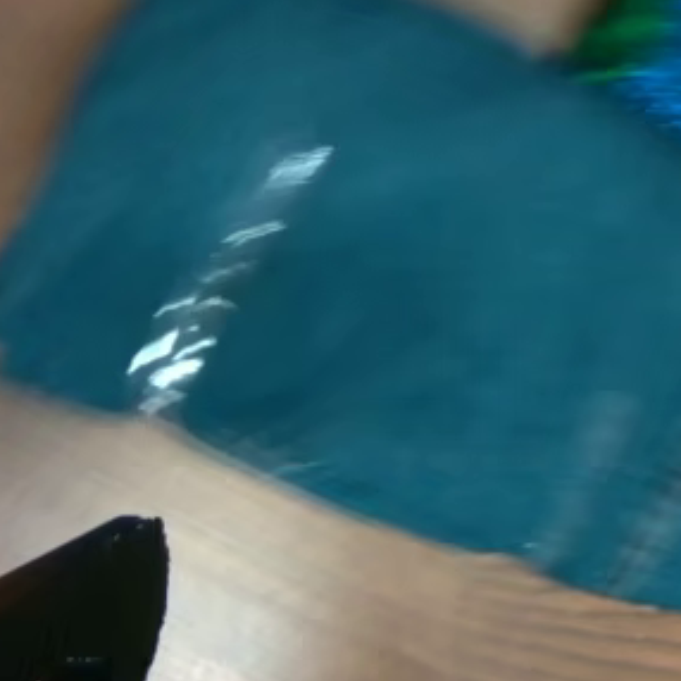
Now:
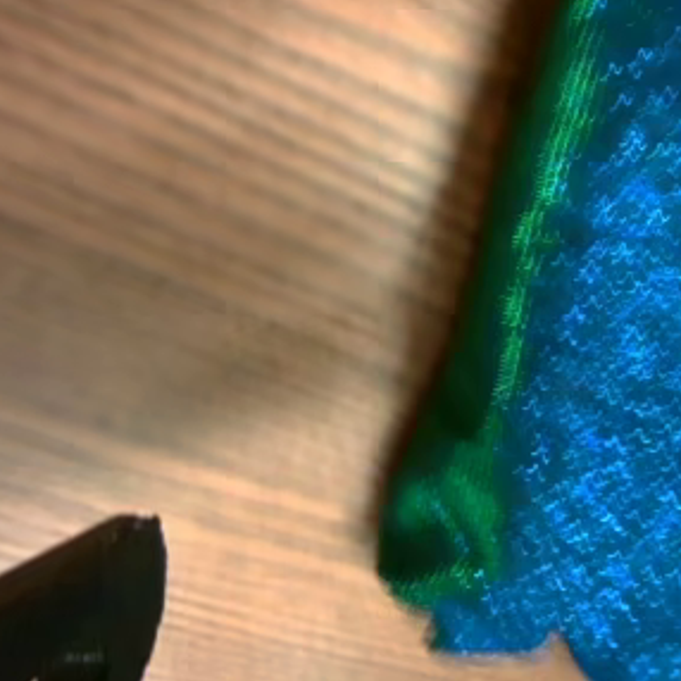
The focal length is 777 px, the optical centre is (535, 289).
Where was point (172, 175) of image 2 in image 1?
out of view
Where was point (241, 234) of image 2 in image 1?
out of view
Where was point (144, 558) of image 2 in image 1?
on the gripper
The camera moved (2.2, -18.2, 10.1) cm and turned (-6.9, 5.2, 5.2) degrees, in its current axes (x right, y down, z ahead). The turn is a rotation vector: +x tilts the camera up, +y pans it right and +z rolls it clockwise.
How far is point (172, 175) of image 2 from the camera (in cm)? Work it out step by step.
Same point in image 1: out of view, so can't triangulate
Estimated depth: about 17.7 cm
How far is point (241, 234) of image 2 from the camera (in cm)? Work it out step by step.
Same point in image 1: out of view, so can't triangulate
Estimated depth: about 18.5 cm
